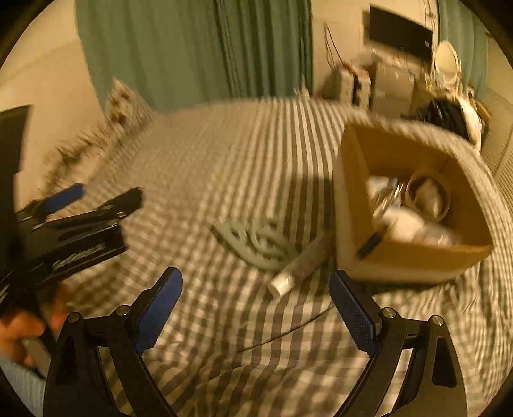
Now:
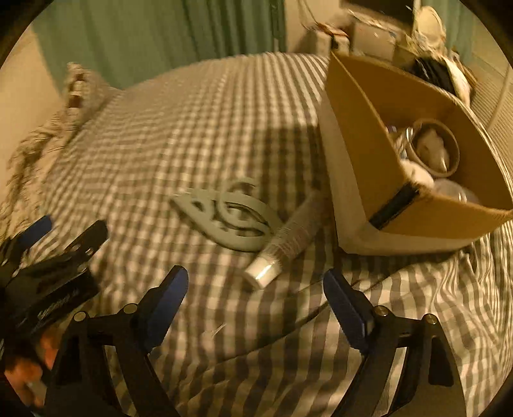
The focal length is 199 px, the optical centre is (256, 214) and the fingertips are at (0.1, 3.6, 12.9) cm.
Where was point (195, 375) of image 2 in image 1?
[215, 363]
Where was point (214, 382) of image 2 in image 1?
[232, 367]
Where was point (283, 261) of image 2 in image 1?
[296, 279]
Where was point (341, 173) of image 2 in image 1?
[344, 220]
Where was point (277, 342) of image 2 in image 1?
[286, 336]
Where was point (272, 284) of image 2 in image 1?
[287, 295]
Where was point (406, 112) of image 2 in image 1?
[406, 166]
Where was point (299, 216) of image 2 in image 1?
[310, 249]
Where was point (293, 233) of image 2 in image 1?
[305, 260]
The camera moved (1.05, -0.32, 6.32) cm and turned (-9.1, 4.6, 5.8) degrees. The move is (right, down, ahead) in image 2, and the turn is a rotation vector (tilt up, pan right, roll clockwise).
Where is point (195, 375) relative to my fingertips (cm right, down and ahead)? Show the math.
Match in image 1: (215, 363)
Lens distortion: too large to triangulate
Estimated depth ≈ 12.2 cm
Right of the camera ≈ -5.2 cm
Down from the camera ≈ 13.8 cm
Offset = (right, down, depth) − fingertips = (-5.2, 13.8, 12.2) − (0.1, 3.6, 12.9) = (-5.3, 10.2, -0.7) cm
Between the fingers? no
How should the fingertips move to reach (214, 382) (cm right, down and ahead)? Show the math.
Match in image 1: (232, 367)
Lens distortion: too large to triangulate
Estimated depth ≈ 11.1 cm
Right of the camera ≈ -3.2 cm
Down from the camera ≈ 13.1 cm
Offset = (right, down, depth) − fingertips = (-3.2, 13.1, 11.1) − (0.1, 3.6, 12.9) = (-3.3, 9.5, -1.8) cm
Between the fingers? no
